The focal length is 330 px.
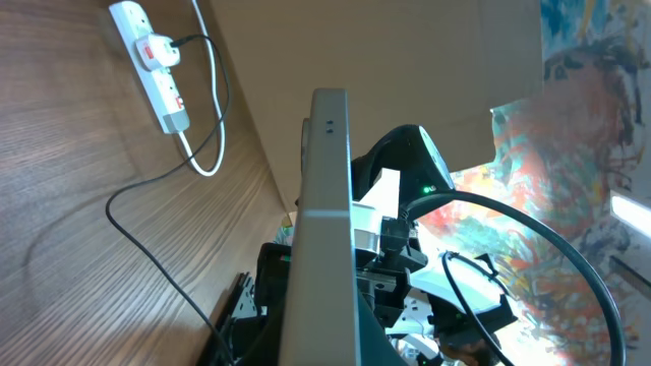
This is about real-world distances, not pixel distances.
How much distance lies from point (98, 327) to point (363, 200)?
14.12 inches

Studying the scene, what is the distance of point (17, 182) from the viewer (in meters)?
0.313

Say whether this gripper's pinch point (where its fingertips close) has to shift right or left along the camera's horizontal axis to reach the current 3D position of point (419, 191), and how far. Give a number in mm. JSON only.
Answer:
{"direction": "right", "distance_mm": 70}

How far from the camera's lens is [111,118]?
0.441 m

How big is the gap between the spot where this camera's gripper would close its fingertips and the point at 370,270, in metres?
0.130

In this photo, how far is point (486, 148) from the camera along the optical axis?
0.943 metres

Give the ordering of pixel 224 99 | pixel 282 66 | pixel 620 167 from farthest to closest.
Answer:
pixel 620 167
pixel 282 66
pixel 224 99

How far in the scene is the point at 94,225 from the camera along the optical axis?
38.1 centimetres

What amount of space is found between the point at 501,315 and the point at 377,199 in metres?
0.357

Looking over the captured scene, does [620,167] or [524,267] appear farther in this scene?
[524,267]

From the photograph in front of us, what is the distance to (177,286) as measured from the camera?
486 millimetres

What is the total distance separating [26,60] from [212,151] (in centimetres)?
35.2

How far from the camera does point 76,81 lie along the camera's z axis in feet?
1.314

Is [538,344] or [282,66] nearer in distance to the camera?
[282,66]

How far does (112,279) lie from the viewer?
389mm

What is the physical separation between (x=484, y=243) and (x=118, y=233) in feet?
9.933

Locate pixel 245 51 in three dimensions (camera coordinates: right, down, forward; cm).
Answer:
(-21.7, -35.8, 88.6)

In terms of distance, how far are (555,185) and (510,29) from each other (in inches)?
88.62

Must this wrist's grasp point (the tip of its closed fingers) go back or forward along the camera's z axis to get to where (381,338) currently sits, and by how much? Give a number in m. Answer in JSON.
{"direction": "back", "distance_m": 0.032}

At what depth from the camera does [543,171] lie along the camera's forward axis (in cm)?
253.9

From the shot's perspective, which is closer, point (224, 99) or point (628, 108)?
point (224, 99)

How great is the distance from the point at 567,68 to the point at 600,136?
58.8 cm

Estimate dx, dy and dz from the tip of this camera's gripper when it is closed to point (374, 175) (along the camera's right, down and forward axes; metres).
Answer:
(0.038, -0.040, 0.157)

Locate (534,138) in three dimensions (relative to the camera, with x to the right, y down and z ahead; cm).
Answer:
(156.3, -33.9, 245.4)

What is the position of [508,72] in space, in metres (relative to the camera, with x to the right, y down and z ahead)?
(0.474, -0.290, 0.853)

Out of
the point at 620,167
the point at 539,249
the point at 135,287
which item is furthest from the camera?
the point at 539,249

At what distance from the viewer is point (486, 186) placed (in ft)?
8.671
